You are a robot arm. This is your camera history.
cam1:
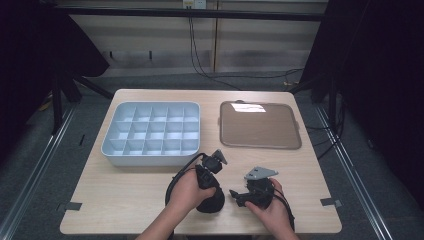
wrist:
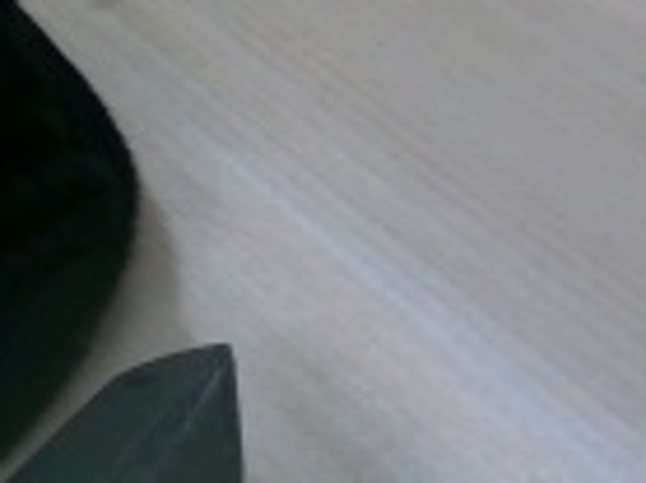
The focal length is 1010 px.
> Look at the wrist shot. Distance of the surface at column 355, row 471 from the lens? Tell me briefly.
The depth is 0.113 metres.
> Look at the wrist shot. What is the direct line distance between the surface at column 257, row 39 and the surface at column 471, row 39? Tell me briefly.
Around 0.031 metres.
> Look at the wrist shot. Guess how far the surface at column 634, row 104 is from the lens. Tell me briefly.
I'd estimate 0.136 metres.
